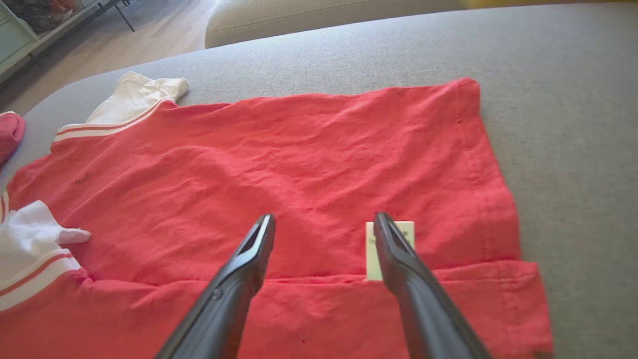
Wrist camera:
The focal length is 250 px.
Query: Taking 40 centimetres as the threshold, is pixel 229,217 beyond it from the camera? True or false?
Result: false
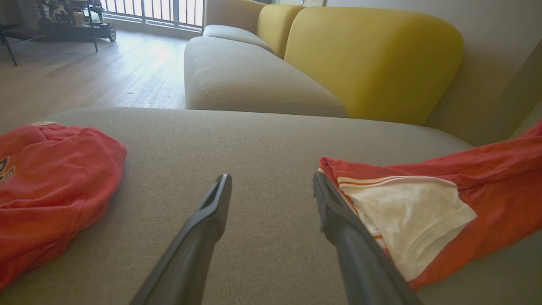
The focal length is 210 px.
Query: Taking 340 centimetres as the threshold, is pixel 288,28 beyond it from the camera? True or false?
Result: false
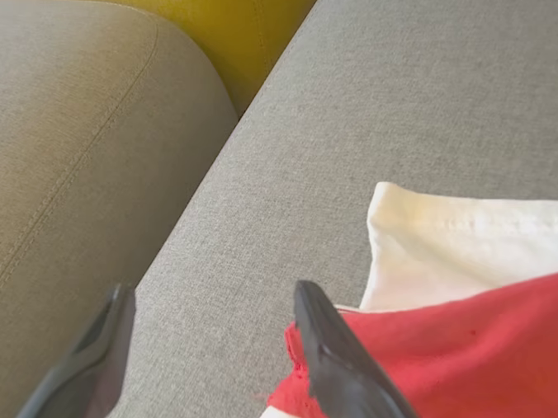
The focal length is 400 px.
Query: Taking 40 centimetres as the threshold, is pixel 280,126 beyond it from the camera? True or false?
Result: false
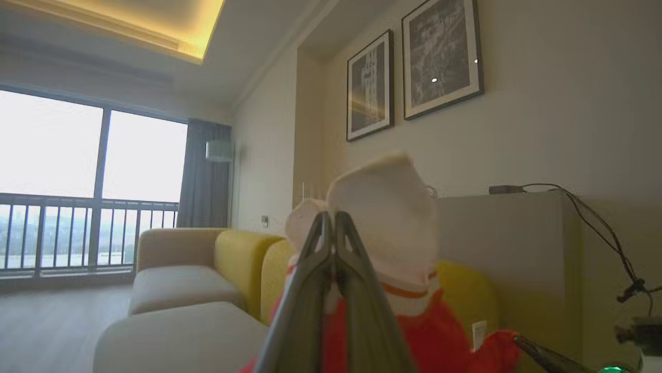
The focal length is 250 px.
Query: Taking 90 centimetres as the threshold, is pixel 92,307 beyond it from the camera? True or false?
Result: true
